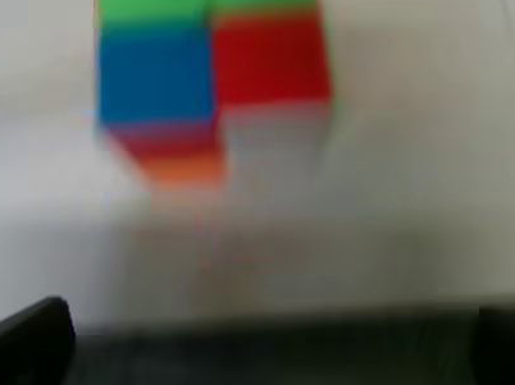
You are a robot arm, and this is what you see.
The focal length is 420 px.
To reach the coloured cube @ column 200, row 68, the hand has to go left.
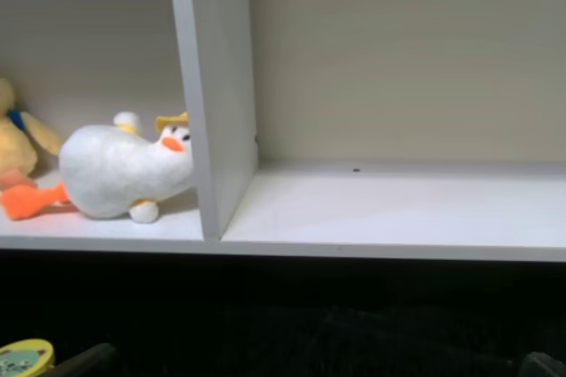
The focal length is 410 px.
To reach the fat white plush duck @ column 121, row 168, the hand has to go left.
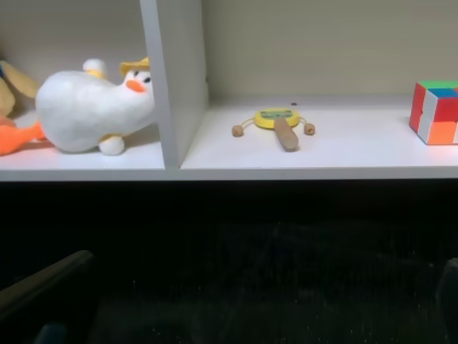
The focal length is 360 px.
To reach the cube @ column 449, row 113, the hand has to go right.
